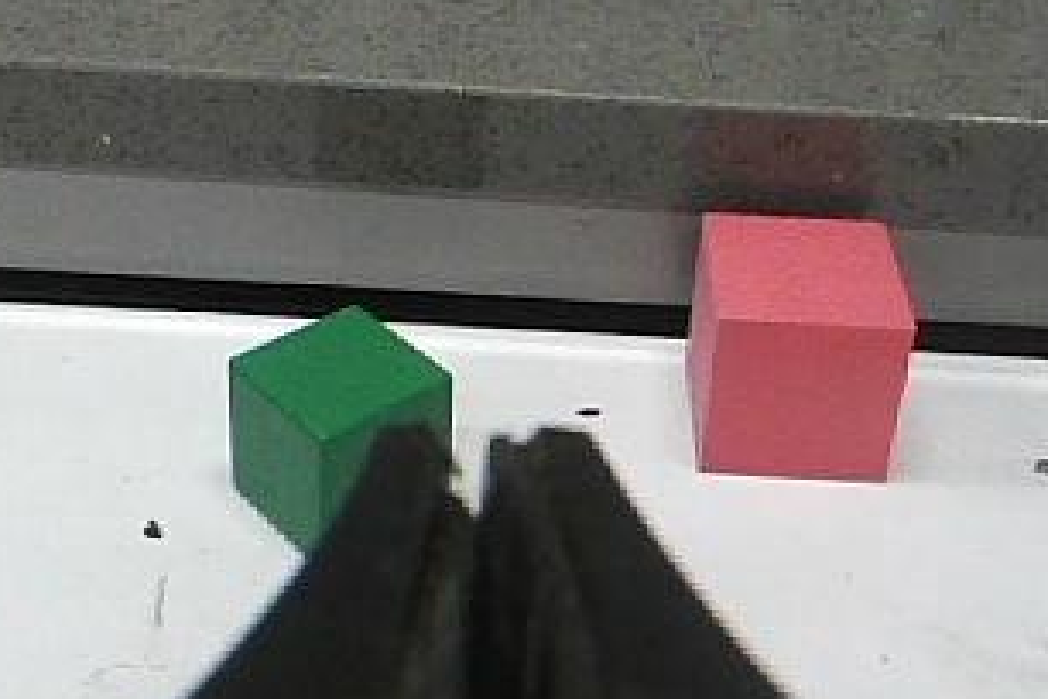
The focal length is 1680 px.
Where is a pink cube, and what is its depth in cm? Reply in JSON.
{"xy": [799, 310], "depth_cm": 50.2}
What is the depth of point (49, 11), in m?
0.574
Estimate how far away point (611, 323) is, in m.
0.591
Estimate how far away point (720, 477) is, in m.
0.526
